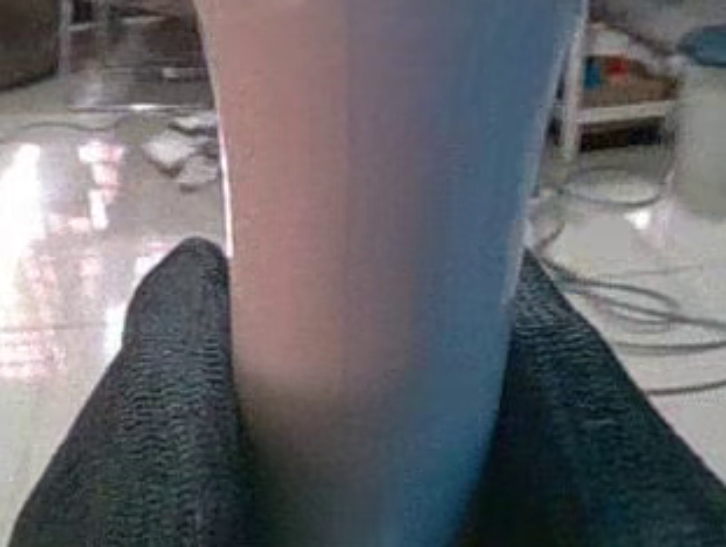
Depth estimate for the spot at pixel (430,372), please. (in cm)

About 6.5 centimeters

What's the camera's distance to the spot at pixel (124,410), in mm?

About 66 millimeters

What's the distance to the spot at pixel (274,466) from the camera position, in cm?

About 7.0 centimeters

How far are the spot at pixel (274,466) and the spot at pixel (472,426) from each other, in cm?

About 1.5 centimeters

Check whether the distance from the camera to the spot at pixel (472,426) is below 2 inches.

No

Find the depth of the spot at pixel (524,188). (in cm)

About 6.3 centimeters

